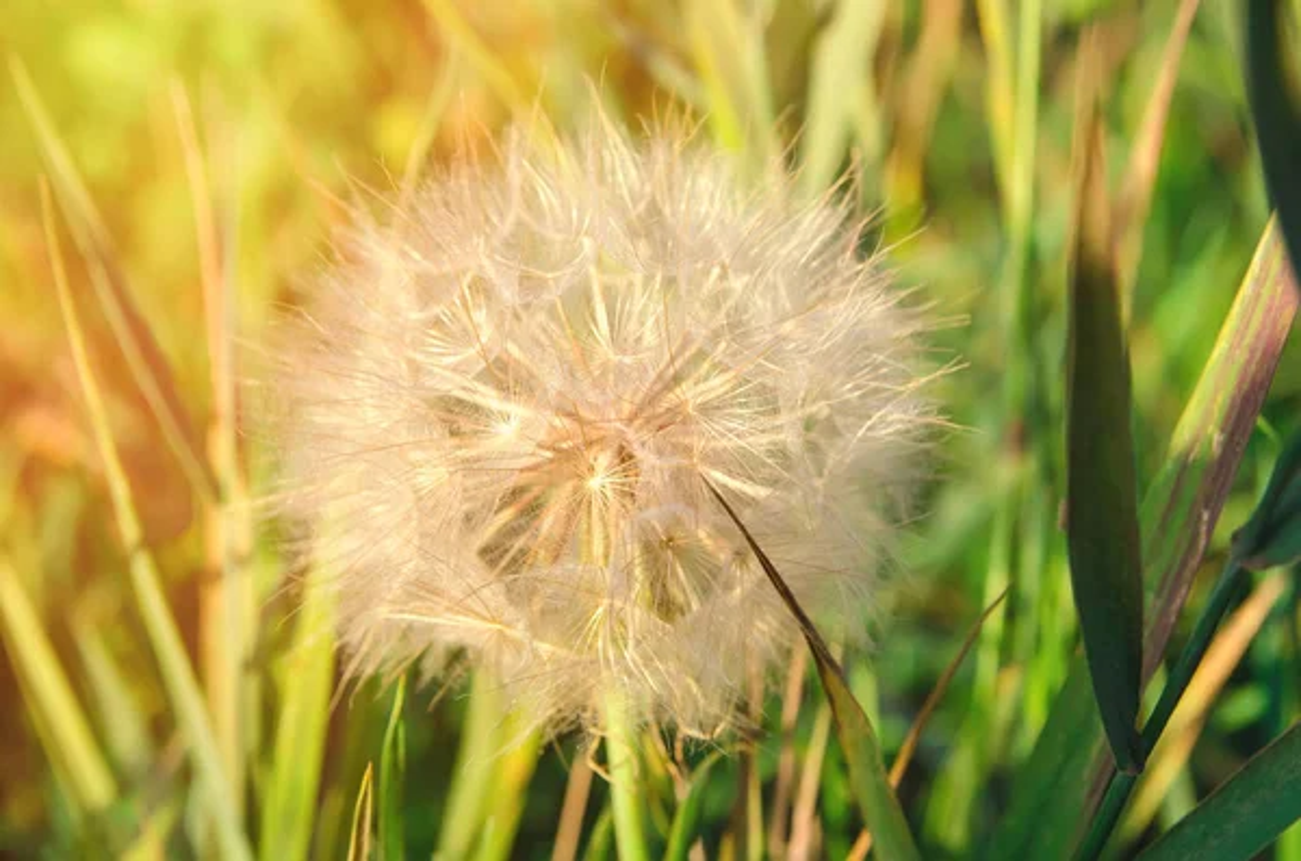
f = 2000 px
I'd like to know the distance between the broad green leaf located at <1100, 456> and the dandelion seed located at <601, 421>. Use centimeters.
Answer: 7.2 cm
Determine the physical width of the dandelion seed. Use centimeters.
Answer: 8.2 cm
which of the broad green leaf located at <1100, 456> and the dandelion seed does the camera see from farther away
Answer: the dandelion seed
